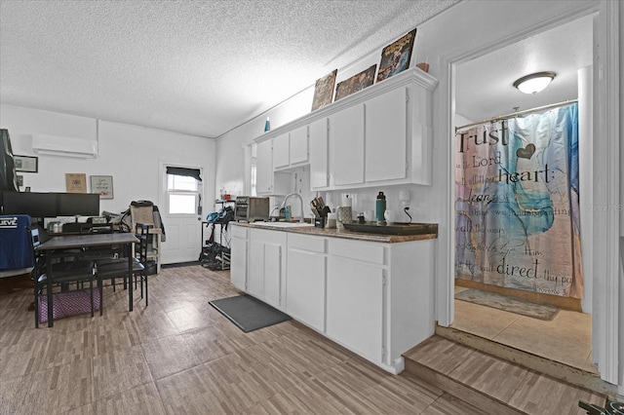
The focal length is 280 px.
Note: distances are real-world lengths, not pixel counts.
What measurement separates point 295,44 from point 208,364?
119 inches

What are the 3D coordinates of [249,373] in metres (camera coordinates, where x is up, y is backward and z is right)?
(-1.18, -2.01, -0.45)

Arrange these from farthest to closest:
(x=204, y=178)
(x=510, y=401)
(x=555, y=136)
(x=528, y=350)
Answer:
(x=204, y=178)
(x=555, y=136)
(x=528, y=350)
(x=510, y=401)

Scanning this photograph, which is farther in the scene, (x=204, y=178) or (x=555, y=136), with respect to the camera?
(x=204, y=178)

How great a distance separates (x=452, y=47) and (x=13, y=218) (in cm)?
503

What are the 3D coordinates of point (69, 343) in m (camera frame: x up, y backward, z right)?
(-1.16, -2.41, -2.06)

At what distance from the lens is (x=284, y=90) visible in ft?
13.2

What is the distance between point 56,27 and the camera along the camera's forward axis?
264cm

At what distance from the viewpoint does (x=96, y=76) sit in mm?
3623

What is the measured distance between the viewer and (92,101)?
4.48 meters

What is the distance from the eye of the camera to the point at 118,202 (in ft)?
18.1

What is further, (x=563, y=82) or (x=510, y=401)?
(x=563, y=82)

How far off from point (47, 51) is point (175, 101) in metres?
1.59

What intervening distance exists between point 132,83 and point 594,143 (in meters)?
4.81

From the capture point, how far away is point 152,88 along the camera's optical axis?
3977 mm

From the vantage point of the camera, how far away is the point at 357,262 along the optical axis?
2162 mm

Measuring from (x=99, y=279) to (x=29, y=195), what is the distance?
253cm

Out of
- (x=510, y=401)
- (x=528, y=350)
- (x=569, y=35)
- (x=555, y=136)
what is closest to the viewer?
(x=510, y=401)

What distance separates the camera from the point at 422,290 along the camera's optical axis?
2.27m

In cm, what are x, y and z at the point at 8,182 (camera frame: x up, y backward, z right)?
(37, -417, -447)

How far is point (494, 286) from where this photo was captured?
10.7ft

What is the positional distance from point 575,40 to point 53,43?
4.86 metres

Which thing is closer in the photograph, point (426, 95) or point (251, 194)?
point (426, 95)
